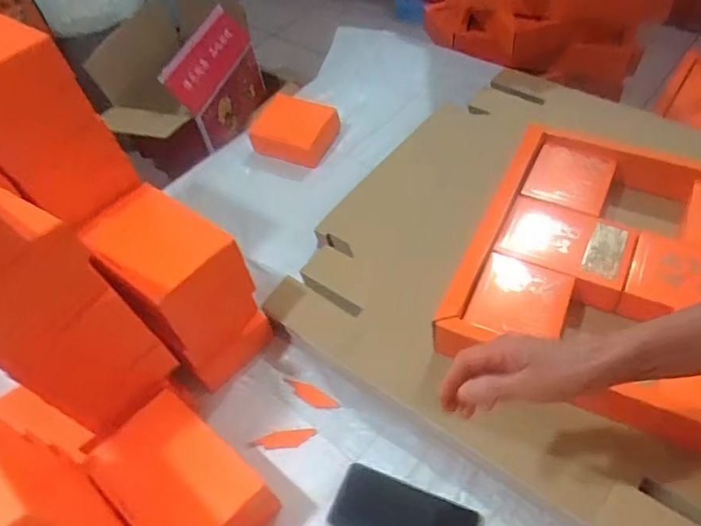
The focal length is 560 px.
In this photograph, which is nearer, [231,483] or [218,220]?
[231,483]

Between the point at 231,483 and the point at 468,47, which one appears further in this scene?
the point at 468,47

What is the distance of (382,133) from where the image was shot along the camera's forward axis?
1151 millimetres

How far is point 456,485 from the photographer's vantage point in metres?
0.648

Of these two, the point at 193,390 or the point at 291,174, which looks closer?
the point at 193,390

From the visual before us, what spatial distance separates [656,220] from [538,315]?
288 mm

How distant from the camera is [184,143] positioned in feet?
5.291

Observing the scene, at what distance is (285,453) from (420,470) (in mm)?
169

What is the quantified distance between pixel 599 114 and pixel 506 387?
34.62 inches

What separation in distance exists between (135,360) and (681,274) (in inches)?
26.05

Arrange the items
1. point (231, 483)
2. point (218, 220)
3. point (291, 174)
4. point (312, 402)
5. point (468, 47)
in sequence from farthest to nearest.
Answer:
1. point (468, 47)
2. point (291, 174)
3. point (218, 220)
4. point (312, 402)
5. point (231, 483)

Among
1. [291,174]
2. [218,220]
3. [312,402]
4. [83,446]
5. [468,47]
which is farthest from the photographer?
[468,47]

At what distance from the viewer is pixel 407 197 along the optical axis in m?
1.060

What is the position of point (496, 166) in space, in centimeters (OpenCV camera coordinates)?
(29.4, -19.3, 109.9)

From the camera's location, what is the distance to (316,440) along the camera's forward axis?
2.324 ft

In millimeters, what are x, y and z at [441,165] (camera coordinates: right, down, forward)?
(172, -183, 1040)

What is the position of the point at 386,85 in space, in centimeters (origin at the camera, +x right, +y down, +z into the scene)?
(7.7, -37.1, 116.4)

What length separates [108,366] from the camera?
60.3 cm

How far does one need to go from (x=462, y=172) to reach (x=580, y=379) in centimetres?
71.4

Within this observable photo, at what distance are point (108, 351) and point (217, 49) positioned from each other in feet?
4.520

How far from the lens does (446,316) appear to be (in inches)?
25.87

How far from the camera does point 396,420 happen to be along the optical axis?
2.322 ft

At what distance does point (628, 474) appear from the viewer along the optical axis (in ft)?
1.957
